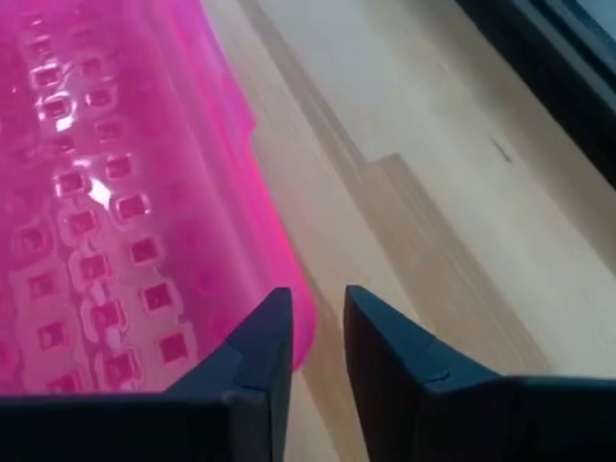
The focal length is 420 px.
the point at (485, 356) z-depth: 13.7 cm
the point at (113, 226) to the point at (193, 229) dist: 2.7 cm
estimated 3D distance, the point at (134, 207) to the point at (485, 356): 12.6 cm
